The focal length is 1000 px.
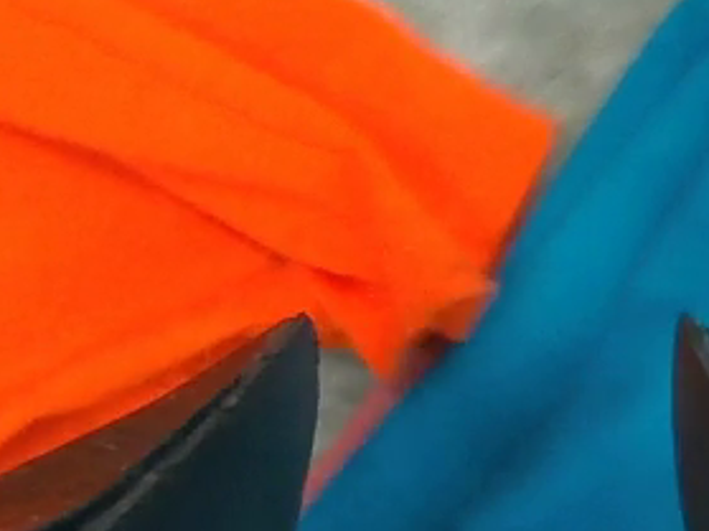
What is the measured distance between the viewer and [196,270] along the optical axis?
0.227 metres

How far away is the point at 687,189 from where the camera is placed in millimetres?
189

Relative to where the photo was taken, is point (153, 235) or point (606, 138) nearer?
point (606, 138)

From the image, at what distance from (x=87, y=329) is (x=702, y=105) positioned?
136mm

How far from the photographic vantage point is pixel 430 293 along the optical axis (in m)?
0.176

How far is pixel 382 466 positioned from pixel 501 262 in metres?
0.048

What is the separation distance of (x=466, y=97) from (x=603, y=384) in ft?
0.240

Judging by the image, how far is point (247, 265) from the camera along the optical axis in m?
0.226

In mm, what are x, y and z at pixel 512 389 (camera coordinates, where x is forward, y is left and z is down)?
(196, -31, 24)

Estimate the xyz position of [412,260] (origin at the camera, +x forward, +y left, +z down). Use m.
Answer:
(0.175, -0.010, -0.001)

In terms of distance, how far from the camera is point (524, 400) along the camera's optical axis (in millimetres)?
195

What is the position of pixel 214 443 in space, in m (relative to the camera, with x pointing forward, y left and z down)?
(0.107, 0.014, 0.018)

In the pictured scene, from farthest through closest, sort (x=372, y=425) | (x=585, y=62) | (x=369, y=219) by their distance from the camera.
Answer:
1. (x=585, y=62)
2. (x=372, y=425)
3. (x=369, y=219)

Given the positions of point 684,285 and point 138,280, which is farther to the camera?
point 138,280

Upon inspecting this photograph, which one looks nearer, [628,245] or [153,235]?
[628,245]

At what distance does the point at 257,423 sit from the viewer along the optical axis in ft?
0.400

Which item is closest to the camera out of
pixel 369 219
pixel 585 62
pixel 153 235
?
pixel 369 219

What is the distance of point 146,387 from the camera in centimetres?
20.8

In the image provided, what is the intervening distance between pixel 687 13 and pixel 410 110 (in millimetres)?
64

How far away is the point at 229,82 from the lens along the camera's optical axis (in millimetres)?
189

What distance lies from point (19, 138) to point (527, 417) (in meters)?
0.118

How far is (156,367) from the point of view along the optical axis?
0.669 feet

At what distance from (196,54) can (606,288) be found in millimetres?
90
